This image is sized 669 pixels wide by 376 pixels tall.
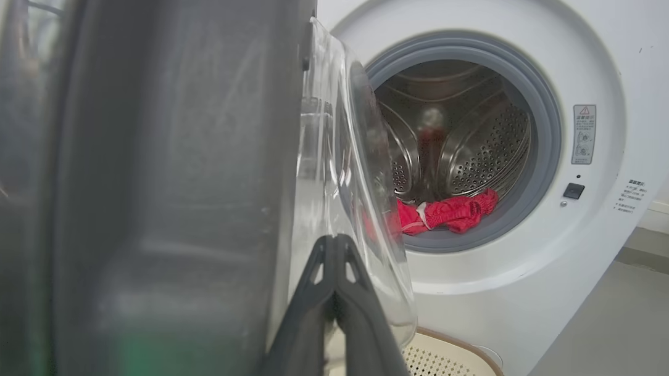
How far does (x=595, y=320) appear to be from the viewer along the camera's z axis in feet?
2.755

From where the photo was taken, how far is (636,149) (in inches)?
14.56

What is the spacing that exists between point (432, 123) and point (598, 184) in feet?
1.406

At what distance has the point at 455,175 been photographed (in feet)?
2.611

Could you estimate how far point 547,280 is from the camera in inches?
18.22

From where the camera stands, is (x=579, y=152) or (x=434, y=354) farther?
(x=434, y=354)

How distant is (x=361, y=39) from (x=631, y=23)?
0.311 metres

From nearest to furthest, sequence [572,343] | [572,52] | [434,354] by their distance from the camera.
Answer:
[572,52], [434,354], [572,343]

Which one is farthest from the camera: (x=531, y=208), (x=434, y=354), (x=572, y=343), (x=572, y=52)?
(x=572, y=343)

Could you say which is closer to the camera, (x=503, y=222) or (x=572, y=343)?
(x=503, y=222)

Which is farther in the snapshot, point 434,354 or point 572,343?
point 572,343

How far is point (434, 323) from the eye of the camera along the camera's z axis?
21.77 inches

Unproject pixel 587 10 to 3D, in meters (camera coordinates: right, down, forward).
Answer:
(0.285, -0.202, 0.338)

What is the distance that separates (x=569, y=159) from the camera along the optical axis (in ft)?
1.353

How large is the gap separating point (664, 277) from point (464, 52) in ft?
4.788

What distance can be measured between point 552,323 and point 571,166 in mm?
282

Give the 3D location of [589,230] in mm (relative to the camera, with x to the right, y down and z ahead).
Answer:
(370, 61, 418)

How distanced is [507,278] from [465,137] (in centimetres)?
39.4

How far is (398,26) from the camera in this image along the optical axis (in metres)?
0.413

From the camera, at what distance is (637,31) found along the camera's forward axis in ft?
1.086

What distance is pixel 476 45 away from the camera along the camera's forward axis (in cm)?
39.5

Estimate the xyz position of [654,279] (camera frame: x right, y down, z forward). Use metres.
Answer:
(1.266, 0.356, 1.086)

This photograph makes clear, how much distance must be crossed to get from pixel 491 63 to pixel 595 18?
113mm
